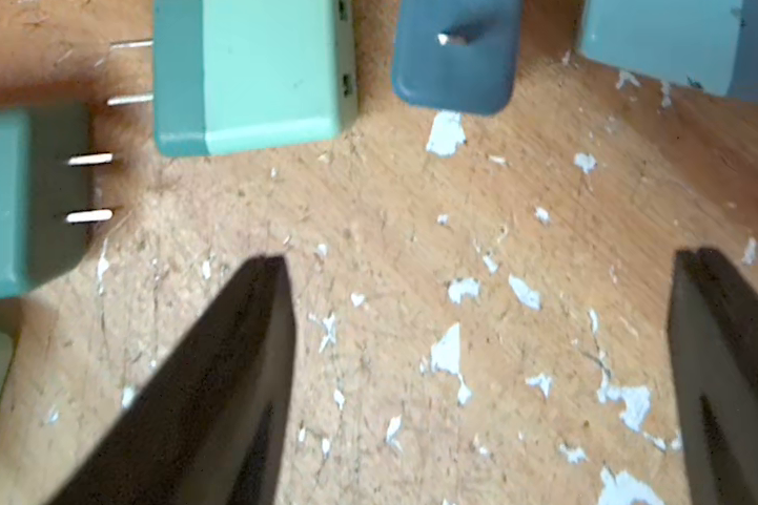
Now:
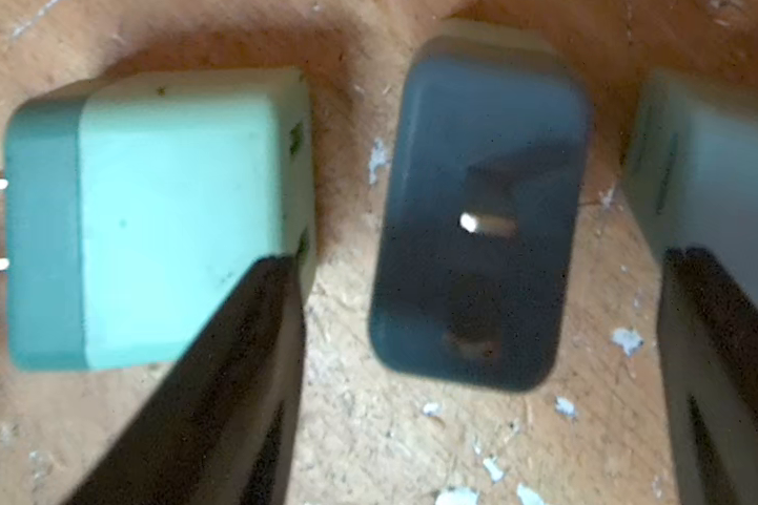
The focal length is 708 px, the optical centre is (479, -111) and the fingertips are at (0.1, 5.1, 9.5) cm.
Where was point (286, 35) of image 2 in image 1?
out of view
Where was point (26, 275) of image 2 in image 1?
[166, 88]
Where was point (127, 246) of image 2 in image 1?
[232, 65]
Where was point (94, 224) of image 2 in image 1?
[211, 51]
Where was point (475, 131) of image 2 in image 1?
out of view
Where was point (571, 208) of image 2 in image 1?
out of view
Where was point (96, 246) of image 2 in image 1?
[212, 65]
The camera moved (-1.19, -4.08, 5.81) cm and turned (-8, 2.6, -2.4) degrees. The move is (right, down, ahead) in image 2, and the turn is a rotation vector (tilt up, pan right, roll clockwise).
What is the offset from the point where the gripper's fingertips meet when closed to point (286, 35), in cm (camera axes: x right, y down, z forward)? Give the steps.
In image 1: out of view, so can't triangulate
Depth by eye: about 14.2 cm
Right of the camera: about -3.9 cm
Down from the camera: about 2.7 cm
From the fingertips = (right, down, depth) - fingertips = (-3.9, 2.7, 14.2) - (0.1, 5.1, 9.5) = (-4.0, -2.4, 4.7) cm
Between the fingers? no
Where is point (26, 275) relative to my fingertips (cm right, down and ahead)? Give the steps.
In image 1: (166, 88)
Lens distortion: small
With the camera's turn undone = (166, 88) rotated by (8, -2.6, 2.4) degrees = (130, -26)
Shift in y = -26 - 275 = -301 px
Pixels from centre = -26 - (-111) = 85 px
Depth = (focal length * move down - pixels from centre * move ahead) / shift = (708 * (-4.08) - 85 * 5.81) / (-301) = (-2888.64 - 493.85) / (-301) = -3382.49 / (-301) = 11.2 cm
Right of the camera: about -7.2 cm
Down from the camera: about 5.7 cm
From the fingertips = (right, down, depth) - fingertips = (-7.2, 5.7, 11.2) - (0.1, 5.1, 9.5) = (-7.3, 0.6, 1.7) cm
Between the fingers? no
